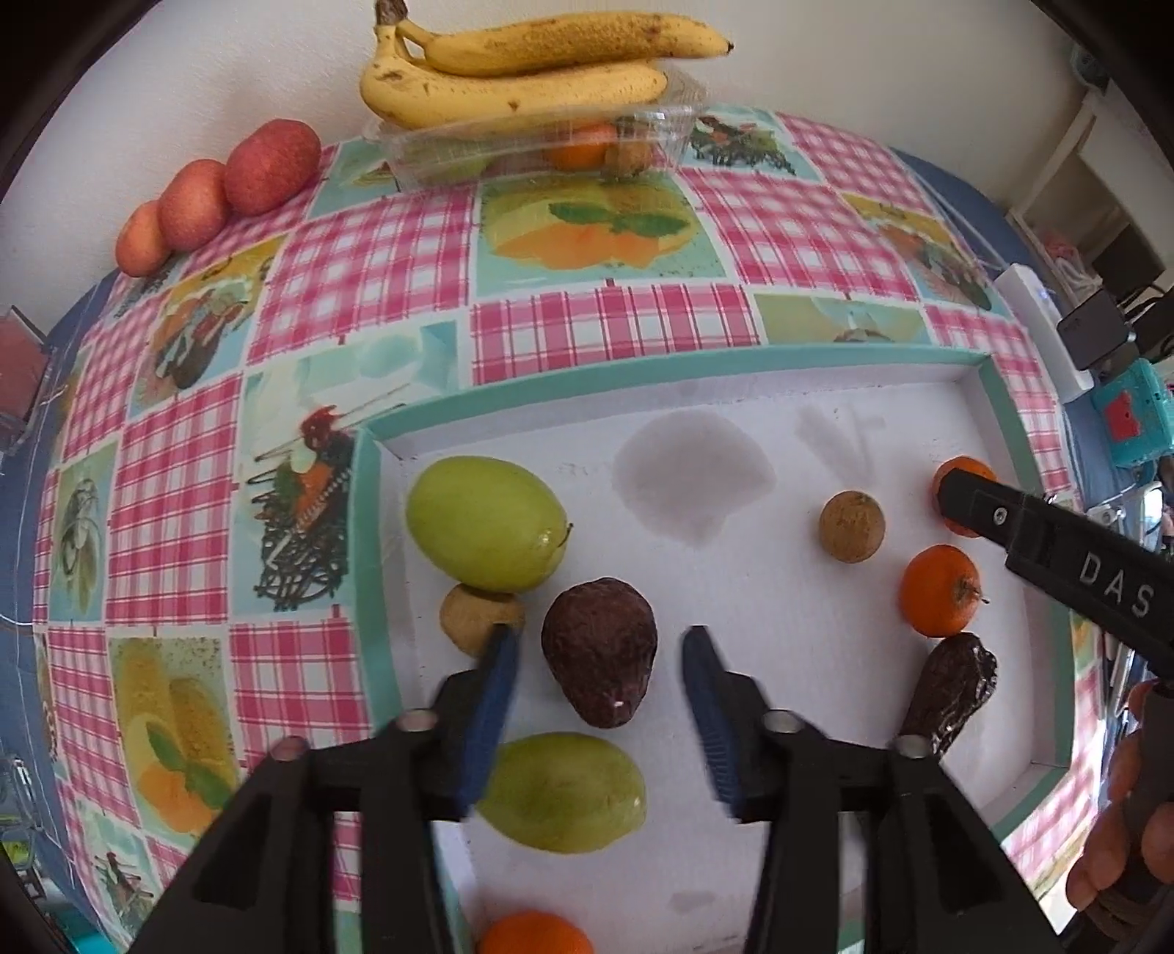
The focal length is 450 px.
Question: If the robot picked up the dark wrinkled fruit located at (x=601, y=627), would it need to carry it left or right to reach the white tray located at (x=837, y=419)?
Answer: right

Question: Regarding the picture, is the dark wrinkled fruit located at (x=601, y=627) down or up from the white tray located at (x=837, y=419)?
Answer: down

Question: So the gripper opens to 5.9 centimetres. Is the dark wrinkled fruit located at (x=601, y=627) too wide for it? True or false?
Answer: false

